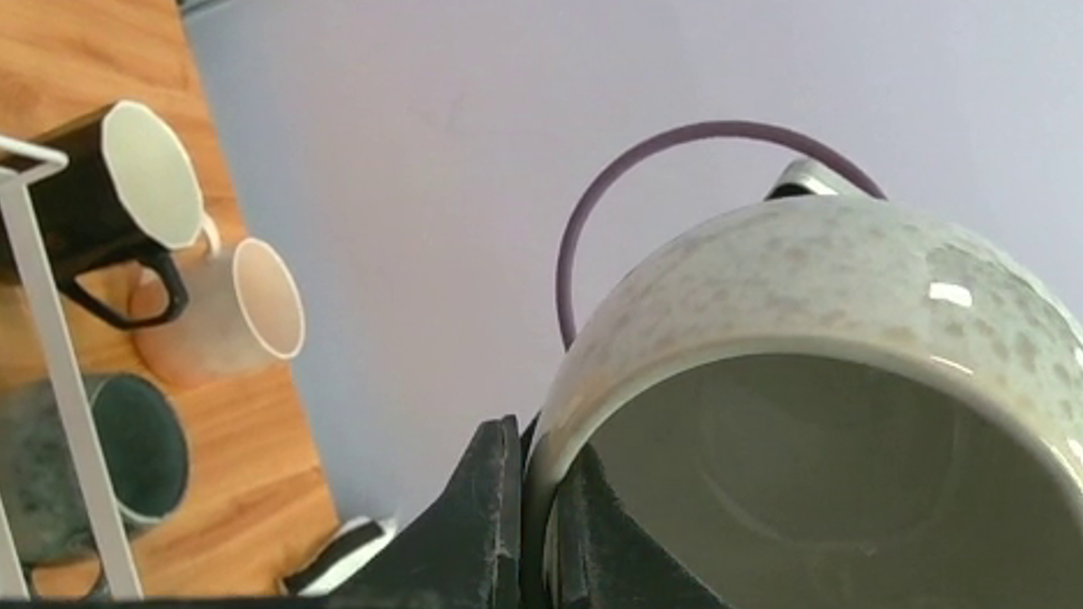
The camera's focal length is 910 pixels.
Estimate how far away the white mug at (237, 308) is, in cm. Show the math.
Actual span ≈ 11.0 cm
Edges: (193, 383), (272, 250)
Span in the image = sqrt((272 - 193)^2 + (383 - 250)^2) = 155 px
Distance = focal length * actual span / span in the image = 910 * 11.0 / 155 = 64.6 cm
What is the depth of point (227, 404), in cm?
70.3
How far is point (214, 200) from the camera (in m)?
0.77
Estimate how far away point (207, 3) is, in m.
0.87
